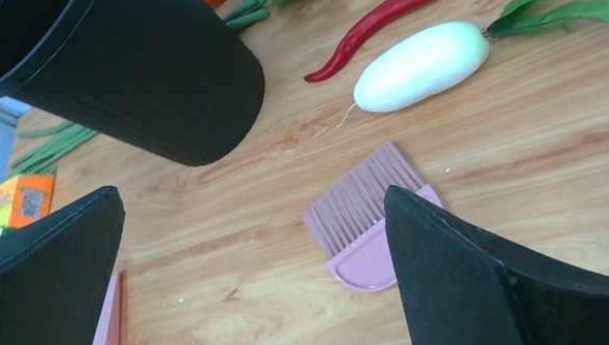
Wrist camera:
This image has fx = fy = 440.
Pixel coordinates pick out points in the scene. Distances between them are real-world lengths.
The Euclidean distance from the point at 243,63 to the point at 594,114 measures 35.0 centimeters.
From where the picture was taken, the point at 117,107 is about 42.2 centimeters away.
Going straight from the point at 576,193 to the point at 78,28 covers 41.4 centimeters.
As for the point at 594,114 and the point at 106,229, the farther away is the point at 594,114.
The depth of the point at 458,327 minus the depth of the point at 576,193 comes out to -26.3 centimeters.
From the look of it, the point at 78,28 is 33.9 centimeters from the camera.
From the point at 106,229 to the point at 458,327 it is 9.4 centimeters.
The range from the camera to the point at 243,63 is 52.7 centimeters.
